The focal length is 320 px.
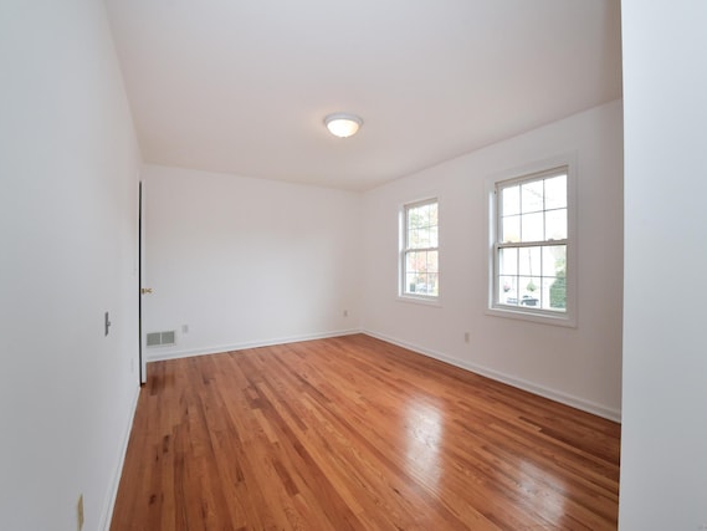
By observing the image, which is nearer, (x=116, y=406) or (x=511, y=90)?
(x=116, y=406)

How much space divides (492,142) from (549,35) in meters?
1.61

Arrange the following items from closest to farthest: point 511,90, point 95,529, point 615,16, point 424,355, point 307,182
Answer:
point 95,529 → point 615,16 → point 511,90 → point 424,355 → point 307,182

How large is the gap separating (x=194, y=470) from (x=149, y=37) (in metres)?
2.57

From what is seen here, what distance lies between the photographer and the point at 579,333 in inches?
106

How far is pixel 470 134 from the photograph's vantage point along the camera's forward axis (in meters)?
3.15

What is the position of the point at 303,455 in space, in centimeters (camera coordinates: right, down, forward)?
(-32, 123, 206)

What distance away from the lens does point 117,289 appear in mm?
2125

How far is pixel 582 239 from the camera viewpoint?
2.69m

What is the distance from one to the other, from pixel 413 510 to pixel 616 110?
3.18 meters

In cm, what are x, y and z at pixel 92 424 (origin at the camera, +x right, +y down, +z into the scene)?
(-111, 68, 139)

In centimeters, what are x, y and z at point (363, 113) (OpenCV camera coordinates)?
(9, -130, 273)

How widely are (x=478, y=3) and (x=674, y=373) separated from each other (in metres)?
1.80

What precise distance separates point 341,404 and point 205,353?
253 centimetres

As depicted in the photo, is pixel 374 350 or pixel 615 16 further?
pixel 374 350

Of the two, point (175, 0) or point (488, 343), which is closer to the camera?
point (175, 0)

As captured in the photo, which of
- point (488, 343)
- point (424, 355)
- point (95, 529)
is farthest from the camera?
point (424, 355)

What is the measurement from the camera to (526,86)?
7.50 ft

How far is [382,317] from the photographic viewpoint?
524 cm

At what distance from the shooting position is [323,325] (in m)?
5.37

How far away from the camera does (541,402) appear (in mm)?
2801

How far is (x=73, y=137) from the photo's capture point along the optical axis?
1.18 metres

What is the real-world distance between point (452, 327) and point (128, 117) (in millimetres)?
3857
